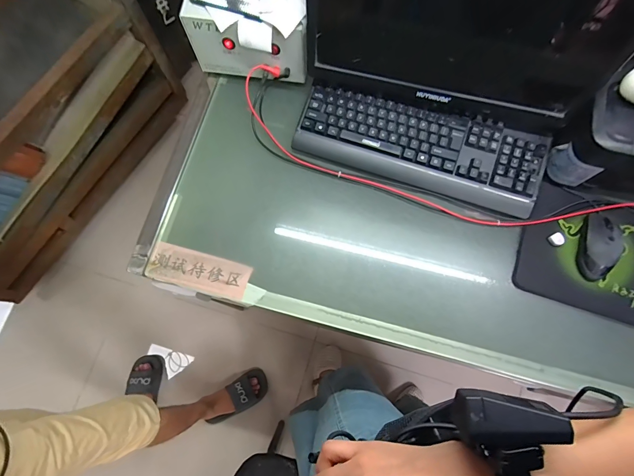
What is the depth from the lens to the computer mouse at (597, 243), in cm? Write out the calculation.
Opposite edges: (600, 213), (600, 280)
Physical size across the view ≈ 11.3 cm
Size in pixels = 280 - 213 = 67 px
Focal length ≈ 320 px
Depth = focal length · physical size / size in pixels = 320 · 11.3 / 67 = 54.0 cm
